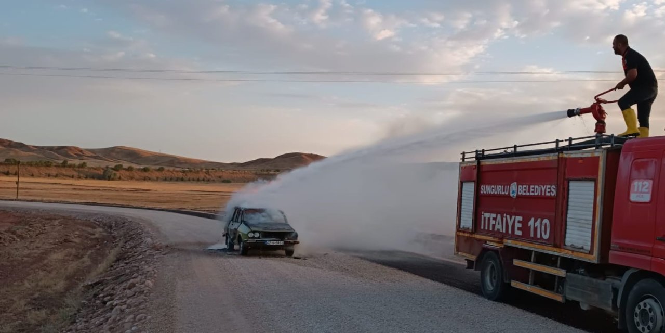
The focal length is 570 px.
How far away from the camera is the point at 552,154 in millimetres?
9438

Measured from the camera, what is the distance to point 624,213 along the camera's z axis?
7.72 meters

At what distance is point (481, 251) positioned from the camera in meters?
11.5

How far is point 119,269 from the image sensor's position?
1656cm

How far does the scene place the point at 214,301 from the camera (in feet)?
33.4

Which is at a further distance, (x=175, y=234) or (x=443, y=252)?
(x=175, y=234)

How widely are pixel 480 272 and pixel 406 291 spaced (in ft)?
4.97

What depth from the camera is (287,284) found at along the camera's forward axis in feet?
39.2

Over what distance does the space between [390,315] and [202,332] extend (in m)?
2.93

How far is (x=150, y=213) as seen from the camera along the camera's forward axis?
38469mm

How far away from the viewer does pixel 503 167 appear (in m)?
11.0

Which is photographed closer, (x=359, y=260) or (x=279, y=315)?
(x=279, y=315)

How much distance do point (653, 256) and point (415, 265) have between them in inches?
361

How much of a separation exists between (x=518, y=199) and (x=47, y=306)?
1157 centimetres

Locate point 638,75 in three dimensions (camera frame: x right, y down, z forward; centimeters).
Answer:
(500, -148, 930)

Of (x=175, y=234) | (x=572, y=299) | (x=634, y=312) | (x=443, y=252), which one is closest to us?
(x=634, y=312)

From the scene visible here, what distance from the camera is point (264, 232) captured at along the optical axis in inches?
677

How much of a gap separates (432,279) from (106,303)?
724 cm

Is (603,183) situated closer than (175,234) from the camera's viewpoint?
Yes

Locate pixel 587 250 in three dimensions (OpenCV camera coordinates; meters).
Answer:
(3.72, 1.22, 8.31)

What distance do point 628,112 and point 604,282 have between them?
3.00m

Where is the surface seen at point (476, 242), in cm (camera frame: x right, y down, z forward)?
(297, 157, 1175)

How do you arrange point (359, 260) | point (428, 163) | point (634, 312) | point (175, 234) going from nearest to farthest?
point (634, 312), point (359, 260), point (175, 234), point (428, 163)
